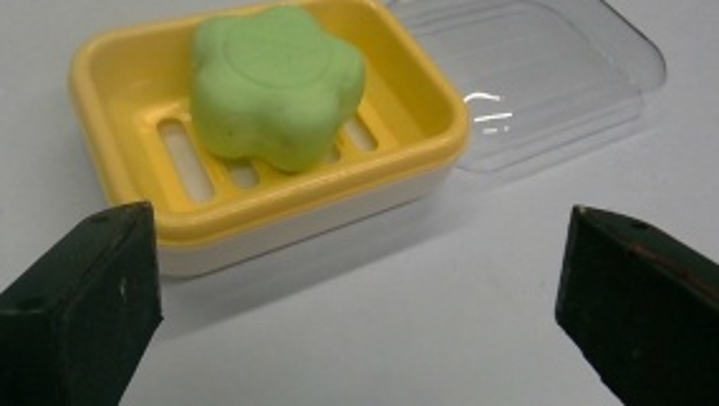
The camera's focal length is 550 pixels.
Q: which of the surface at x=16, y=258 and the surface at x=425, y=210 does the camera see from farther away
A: That would be the surface at x=425, y=210.
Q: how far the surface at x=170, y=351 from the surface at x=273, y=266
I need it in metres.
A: 0.063 m or so.
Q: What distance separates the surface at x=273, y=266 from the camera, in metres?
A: Somewhere near 0.267 m.
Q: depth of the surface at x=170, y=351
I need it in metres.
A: About 0.232 m from the camera.
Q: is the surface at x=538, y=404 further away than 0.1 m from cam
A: Yes.
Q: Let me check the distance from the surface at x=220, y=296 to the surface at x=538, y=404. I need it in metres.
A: Just about 0.155 m.
